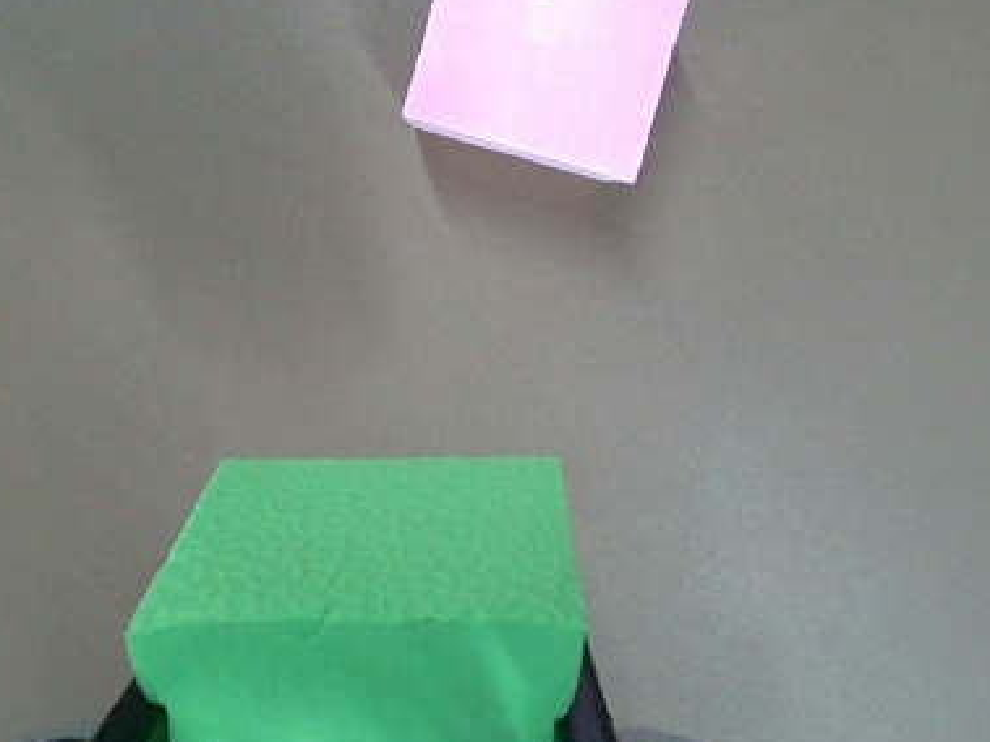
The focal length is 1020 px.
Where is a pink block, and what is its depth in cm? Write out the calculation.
Location: (560, 6)
Edge pixels: (435, 3), (664, 68)
Size in pixels = √((664 − 435)² + (68 − 3)²) = 238 px
Actual size ≈ 6.0 cm
Distance = focal length × actual size ÷ size in pixels = 1020 × 6.0 ÷ 238 = 25.7 cm
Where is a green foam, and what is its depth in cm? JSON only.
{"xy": [356, 636], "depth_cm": 12.5}
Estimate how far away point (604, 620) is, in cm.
34.1
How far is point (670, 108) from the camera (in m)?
0.315
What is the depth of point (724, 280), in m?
0.322
